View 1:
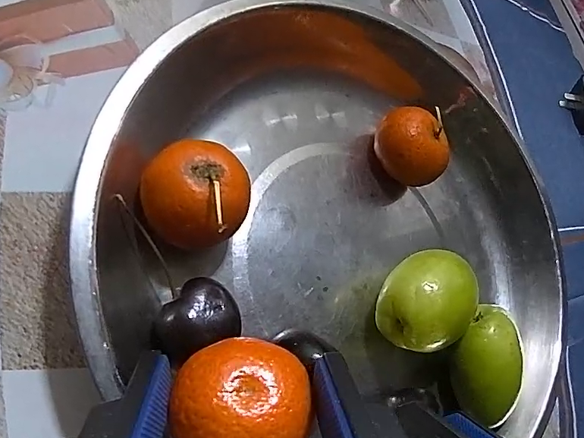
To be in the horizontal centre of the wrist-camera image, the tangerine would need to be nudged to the right.
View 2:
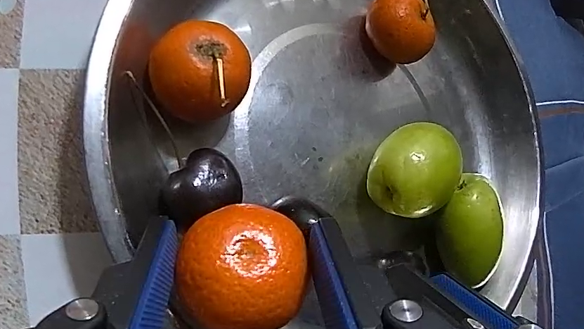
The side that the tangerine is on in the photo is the left.
